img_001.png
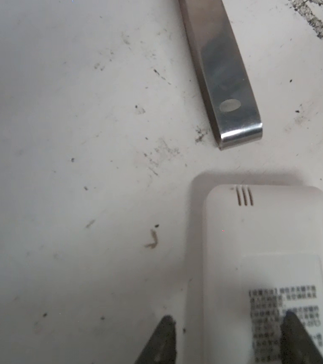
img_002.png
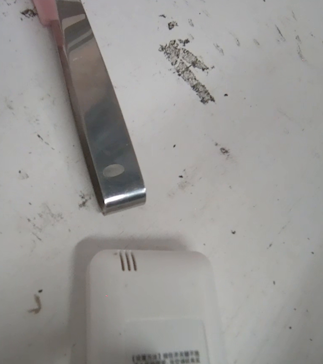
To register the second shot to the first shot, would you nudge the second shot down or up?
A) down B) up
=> B
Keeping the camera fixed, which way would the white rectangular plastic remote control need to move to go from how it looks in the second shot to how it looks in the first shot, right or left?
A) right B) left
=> A
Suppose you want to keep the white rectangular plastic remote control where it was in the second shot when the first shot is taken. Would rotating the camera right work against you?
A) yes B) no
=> B
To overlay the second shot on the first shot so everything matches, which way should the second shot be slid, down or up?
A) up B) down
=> A
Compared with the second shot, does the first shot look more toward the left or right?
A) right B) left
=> B
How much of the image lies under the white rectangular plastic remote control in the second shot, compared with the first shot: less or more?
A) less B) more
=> A
